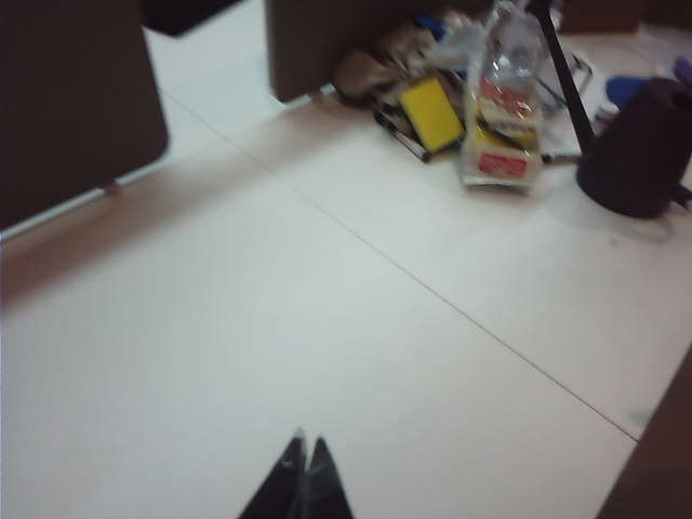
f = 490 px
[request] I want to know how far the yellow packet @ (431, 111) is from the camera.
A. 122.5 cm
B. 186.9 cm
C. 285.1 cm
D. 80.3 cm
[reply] D
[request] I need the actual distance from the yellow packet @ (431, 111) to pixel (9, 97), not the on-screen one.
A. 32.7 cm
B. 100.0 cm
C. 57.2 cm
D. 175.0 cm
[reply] C
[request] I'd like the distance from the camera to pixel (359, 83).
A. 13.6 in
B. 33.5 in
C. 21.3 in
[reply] B
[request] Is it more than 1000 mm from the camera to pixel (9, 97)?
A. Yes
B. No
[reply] B
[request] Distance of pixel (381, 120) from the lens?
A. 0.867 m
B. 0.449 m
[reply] A
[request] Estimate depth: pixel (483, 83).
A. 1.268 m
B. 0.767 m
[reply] B
